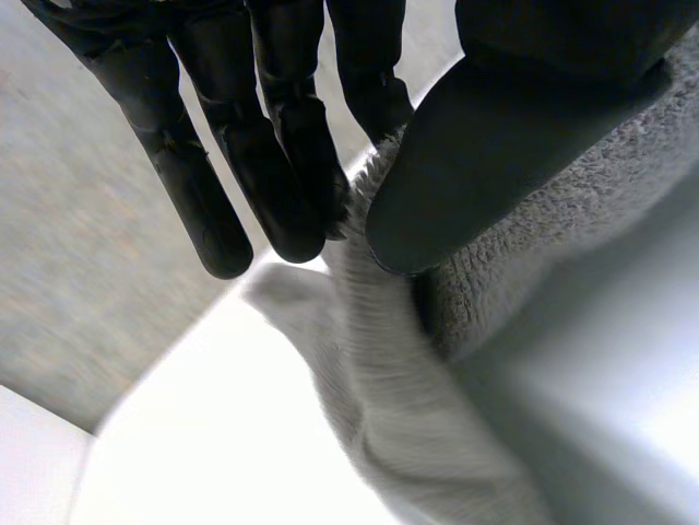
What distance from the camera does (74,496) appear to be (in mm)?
532

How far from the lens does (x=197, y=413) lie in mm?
481

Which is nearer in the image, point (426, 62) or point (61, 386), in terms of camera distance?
point (61, 386)

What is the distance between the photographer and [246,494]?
336 mm

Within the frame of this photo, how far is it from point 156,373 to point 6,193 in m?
0.320

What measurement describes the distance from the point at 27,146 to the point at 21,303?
21.7 cm

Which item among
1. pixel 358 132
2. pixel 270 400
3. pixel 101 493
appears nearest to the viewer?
pixel 270 400

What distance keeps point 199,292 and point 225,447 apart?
34.2cm

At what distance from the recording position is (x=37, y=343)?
2.024 ft

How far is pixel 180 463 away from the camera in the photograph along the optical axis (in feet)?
1.411

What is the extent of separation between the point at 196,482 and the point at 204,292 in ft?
1.161

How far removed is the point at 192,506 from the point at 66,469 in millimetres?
307

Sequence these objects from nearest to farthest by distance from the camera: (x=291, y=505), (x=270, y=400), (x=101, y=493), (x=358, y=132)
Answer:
(x=291, y=505), (x=270, y=400), (x=101, y=493), (x=358, y=132)

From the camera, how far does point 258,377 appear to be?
449mm

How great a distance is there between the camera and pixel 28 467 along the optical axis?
1.697 ft

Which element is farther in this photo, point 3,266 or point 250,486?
point 3,266

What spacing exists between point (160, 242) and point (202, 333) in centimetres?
15.3

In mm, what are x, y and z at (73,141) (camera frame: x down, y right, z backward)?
(-169, -377, -578)

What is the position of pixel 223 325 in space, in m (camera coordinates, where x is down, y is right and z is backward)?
(0.085, -0.182, -0.612)

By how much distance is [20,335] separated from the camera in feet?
1.988

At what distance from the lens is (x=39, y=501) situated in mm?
488

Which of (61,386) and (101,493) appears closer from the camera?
(101,493)

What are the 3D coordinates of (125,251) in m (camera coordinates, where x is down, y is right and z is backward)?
(-0.023, -0.335, -0.634)
